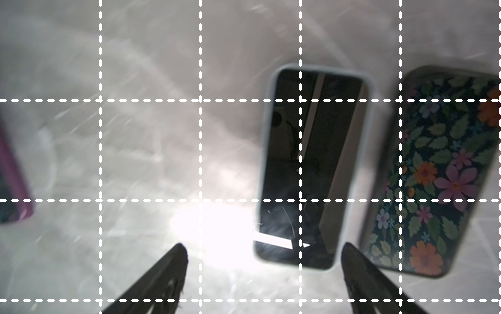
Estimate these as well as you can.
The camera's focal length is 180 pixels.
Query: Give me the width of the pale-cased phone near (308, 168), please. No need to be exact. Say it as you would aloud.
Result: seventy-two millimetres
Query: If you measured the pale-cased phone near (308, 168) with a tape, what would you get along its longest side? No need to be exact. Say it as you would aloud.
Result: one hundred fifty-seven millimetres
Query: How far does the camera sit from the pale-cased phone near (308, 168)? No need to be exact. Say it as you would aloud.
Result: one hundred forty-five millimetres
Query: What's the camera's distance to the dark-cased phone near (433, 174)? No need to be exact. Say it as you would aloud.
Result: one hundred thirty-one millimetres
